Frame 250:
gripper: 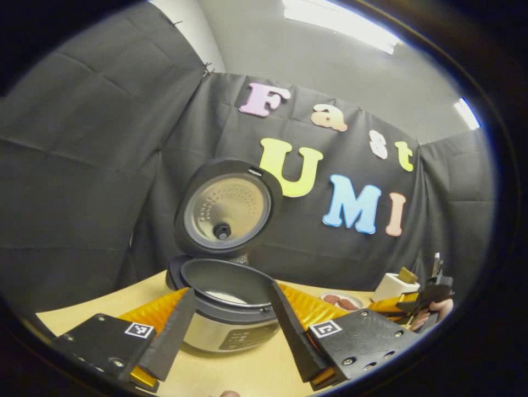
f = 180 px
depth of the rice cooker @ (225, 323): 178 mm
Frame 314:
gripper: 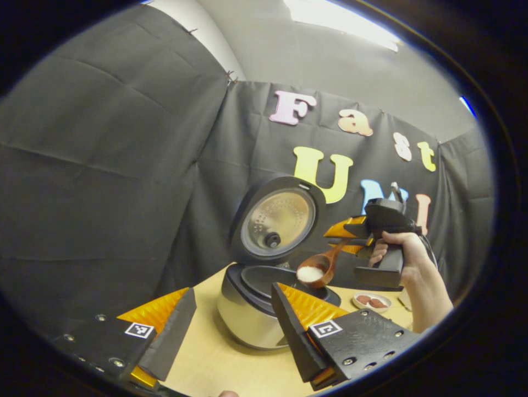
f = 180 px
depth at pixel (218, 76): 995 mm
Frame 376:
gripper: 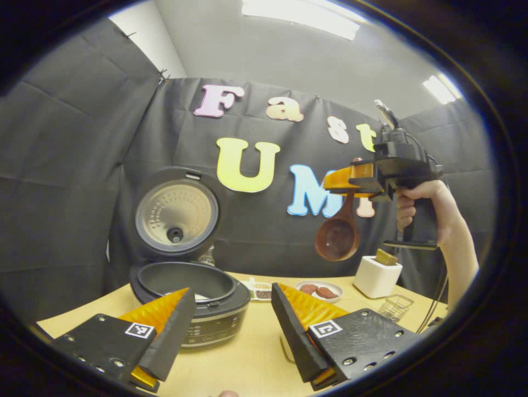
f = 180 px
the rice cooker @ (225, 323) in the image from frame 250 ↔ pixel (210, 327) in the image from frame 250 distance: 25 mm
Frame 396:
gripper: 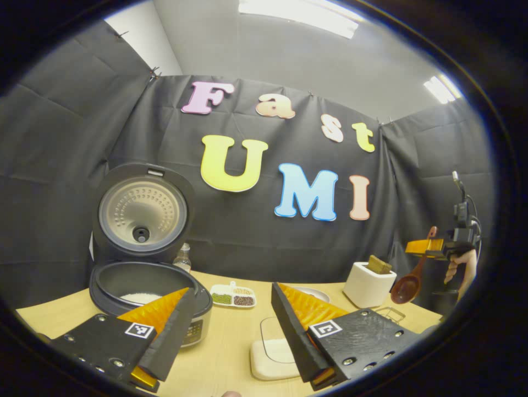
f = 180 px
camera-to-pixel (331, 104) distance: 1123 mm
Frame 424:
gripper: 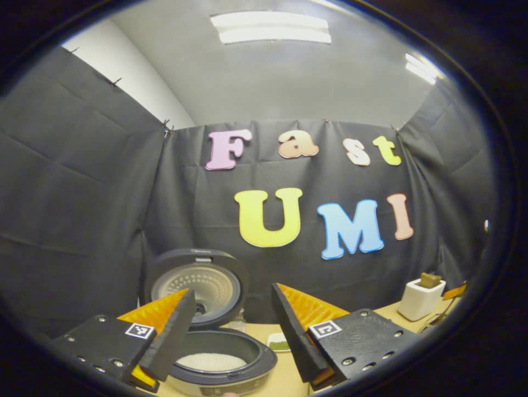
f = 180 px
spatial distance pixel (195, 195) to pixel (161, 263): 739 mm
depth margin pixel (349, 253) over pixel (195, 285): 482 mm
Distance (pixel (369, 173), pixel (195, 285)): 1136 mm
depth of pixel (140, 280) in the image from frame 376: 228 mm
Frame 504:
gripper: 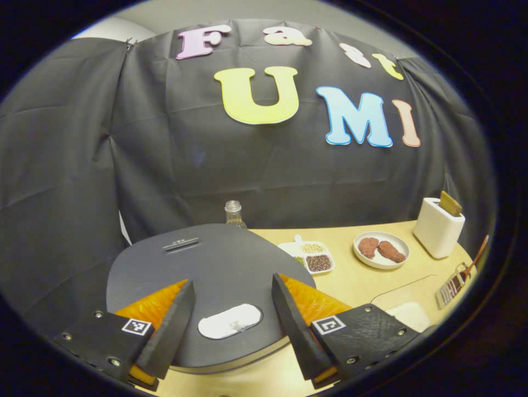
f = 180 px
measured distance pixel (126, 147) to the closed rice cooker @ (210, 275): 780 mm
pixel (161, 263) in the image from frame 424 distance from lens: 268 mm
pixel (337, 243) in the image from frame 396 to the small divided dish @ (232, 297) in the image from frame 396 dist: 724 mm
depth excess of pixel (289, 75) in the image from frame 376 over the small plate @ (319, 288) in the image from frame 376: 1185 mm
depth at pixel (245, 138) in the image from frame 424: 1161 mm
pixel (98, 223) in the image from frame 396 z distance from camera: 253 mm
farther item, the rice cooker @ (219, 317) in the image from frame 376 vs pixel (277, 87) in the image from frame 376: Pixel (277, 87) in the image from frame 376
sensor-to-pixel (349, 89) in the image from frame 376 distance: 1900 mm
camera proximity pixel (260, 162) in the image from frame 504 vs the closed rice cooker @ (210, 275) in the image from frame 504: The closed rice cooker @ (210, 275) in the image from frame 504
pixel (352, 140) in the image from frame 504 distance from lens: 673 mm
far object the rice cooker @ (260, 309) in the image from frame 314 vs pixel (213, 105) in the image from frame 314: Pixel (213, 105) in the image from frame 314
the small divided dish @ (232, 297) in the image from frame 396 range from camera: 522 mm
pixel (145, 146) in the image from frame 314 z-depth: 567 mm
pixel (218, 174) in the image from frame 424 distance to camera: 1026 mm
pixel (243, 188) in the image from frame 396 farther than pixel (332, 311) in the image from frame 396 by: 799 mm
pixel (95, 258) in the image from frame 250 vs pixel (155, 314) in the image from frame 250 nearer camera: Pixel (155, 314) in the image from frame 250
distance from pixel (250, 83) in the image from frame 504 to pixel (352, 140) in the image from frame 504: 515 mm
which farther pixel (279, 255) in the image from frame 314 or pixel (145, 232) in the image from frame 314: Pixel (145, 232) in the image from frame 314
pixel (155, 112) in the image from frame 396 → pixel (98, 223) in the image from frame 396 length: 964 mm
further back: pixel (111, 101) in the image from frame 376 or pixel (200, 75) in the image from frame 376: Pixel (200, 75) in the image from frame 376
